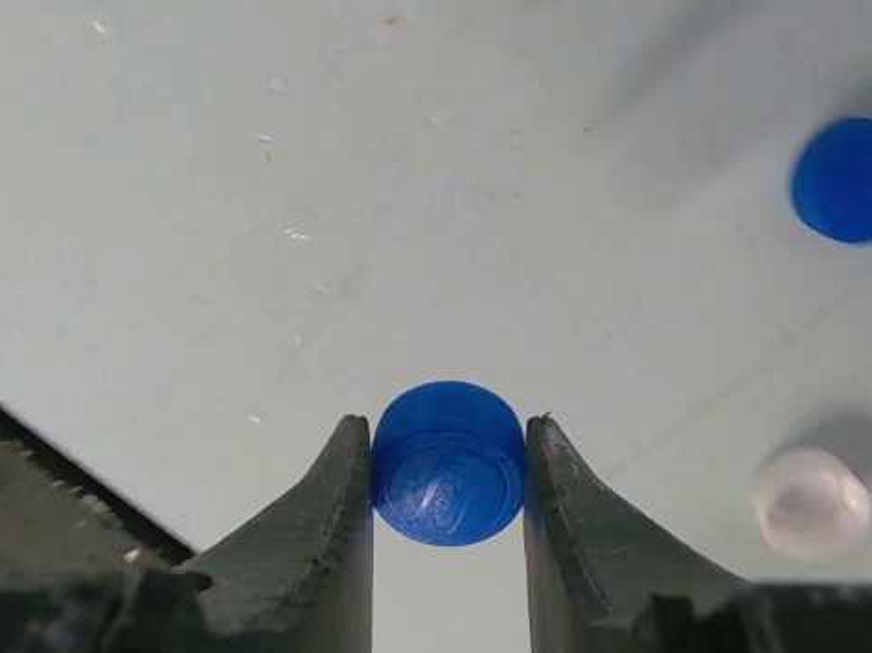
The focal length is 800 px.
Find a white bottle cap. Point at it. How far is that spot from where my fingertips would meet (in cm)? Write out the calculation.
Where the fingertips would meet: at (453, 435), depth: about 14.9 cm
White bottle cap: at (810, 493), depth: about 23.5 cm
Ahead = object depth - fingertip depth = 23.5 - 14.9 = 8.6 cm
Right of the fingertips: about 10.6 cm
Down from the fingertips: about 2.8 cm
Distance = sqrt(ahead^2 + right^2 + down^2) = sqrt(8.6^2 + 10.6^2 + 2.8^2) = 13.9 cm
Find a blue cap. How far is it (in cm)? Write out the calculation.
Pixel: (447, 468)
Edge pixels: (447, 381), (447, 545)
Span in pixels = 545 - 381 = 164 px
Real span: about 2.8 cm
Distance = focal length * real span / span in pixels = 800 * 2.8 / 164 = 13.7 cm
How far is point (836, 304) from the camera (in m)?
0.216
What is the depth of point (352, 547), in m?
0.105
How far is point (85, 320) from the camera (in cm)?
22.1
